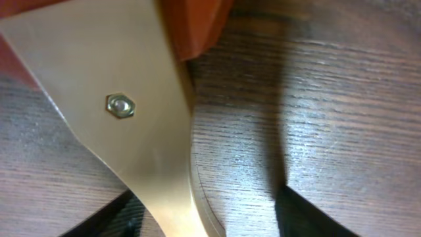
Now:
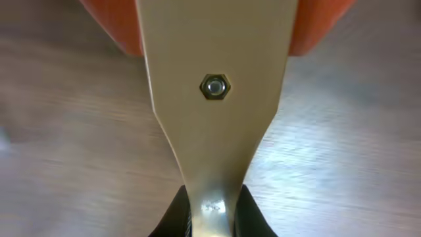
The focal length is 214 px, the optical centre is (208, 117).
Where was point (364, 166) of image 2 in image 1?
[412, 157]
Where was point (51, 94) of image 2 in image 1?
out of view
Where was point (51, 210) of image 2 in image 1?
out of view
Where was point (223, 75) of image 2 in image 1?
moved
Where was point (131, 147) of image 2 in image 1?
[44, 138]
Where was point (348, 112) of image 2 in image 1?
[411, 69]
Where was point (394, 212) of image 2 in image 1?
out of view
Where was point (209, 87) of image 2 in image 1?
moved
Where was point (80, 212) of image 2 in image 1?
out of view
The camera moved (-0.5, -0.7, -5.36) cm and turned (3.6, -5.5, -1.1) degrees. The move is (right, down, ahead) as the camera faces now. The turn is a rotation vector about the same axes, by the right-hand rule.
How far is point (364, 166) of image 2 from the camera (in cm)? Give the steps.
Same point in image 1: (412, 157)
Lens distortion: small
Without the rotation = (412, 157) rotated by (-3.6, 5.5, 1.1) degrees = (458, 181)
Shift in x = 458 - 364 = 94 px
Pixels from centre = 458 - 208 = 250 px
Depth = (focal length * move right - pixels from centre * move ahead) / shift = (214 * (-0.5) - 250 * (-5.36)) / 94 = (-107 - (-1340)) / 94 = 1233 / 94 = 13.1 cm
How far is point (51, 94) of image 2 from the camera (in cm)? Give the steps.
Same point in image 1: out of view, so can't triangulate
Estimated depth ≈ 12.7 cm
